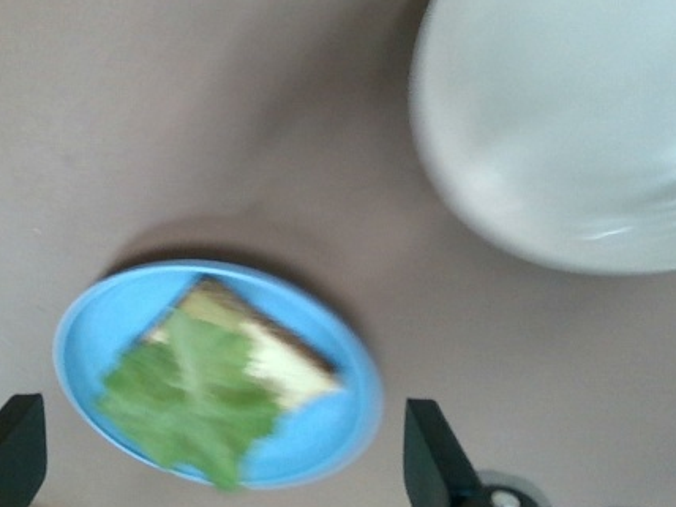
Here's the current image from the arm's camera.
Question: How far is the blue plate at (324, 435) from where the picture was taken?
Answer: about 40.4 centimetres

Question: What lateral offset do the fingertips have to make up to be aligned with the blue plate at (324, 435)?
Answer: 4.9 centimetres right

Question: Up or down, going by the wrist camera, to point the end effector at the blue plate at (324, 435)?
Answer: down

